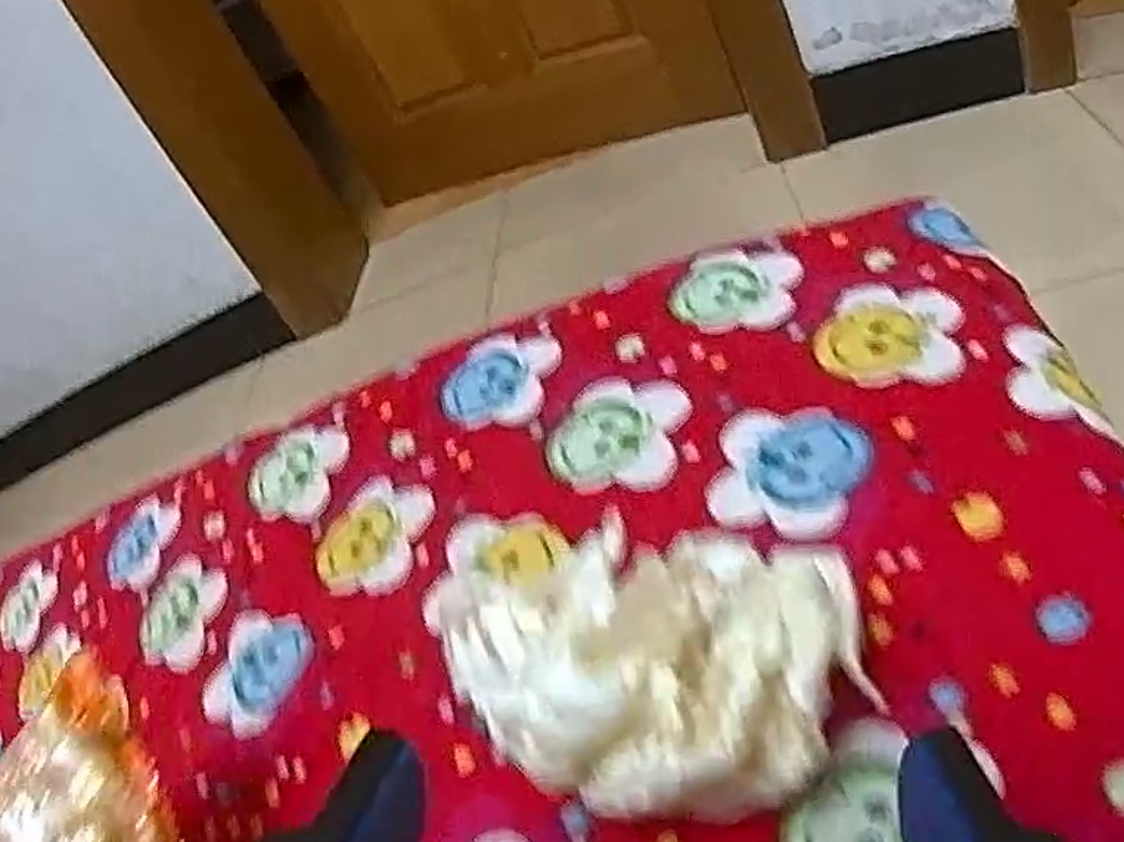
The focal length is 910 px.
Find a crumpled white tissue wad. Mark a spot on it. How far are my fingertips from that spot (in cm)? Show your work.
Where the fingertips would meet: at (664, 763), depth ≈ 12.9 cm
Crumpled white tissue wad: at (657, 684), depth ≈ 13.3 cm
Ahead = object depth − fingertip depth = 13.3 − 12.9 = 0.4 cm
Right of the fingertips ≈ -0.1 cm
Down from the fingertips ≈ -1.1 cm
Distance = √(ahead² + right² + down²) = √(0.4² + (-0.1)² + (-1.1)²) = 1.2 cm
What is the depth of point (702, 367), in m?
0.24
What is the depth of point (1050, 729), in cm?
14.4
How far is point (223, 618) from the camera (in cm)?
24.1
